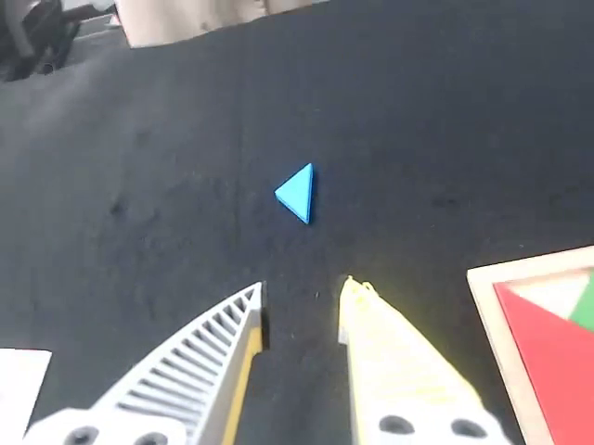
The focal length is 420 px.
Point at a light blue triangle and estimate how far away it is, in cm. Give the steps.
Pixel: (299, 194)
Endpoints: (275, 190), (313, 194)
Apparent size = sqrt((313 - 275)**2 + (194 - 190)**2) = 38 px
Real size ~ 2.8 cm
Depth = focal length * real size / apparent size = 420 * 2.8 / 38 = 30.9 cm
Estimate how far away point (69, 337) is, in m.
0.283
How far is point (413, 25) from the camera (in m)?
0.352
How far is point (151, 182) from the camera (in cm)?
33.9
